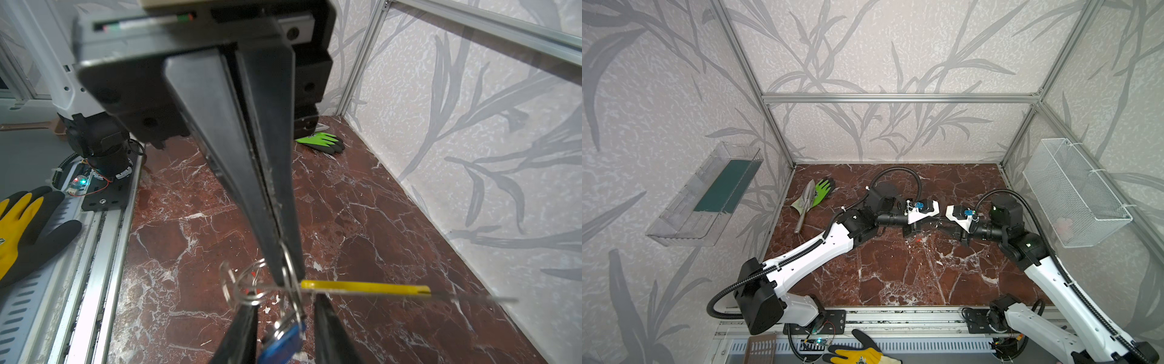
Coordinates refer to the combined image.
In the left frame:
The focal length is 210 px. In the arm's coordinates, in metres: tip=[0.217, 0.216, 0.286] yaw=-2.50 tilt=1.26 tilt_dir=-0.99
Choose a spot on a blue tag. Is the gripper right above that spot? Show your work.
Blue tag: at (284, 343)
Where the gripper would land: (281, 300)
Offset right in the image ≈ -0.003 m
Offset up in the image ≈ -0.019 m
Image right, in the arm's axes = (cos(yaw), sin(yaw)) = (cos(-2.50), sin(-2.50)) = (-0.801, -0.598)
Image up, in the arm's axes = (-sin(yaw), cos(yaw)) = (0.598, -0.801)
Move = offset right × image right + offset up × image up = -0.003 × (-0.801, -0.598) + (-0.019) × (0.598, -0.801) = (-0.009, 0.017) m
Goal = tip + move = (0.217, 0.216) + (-0.009, 0.017) = (0.208, 0.233) m
Length of the move = √((-0.009)² + 0.017²) = 0.019 m
Lined up (within 0.02 m)? 0.019 < 0.02, so yes
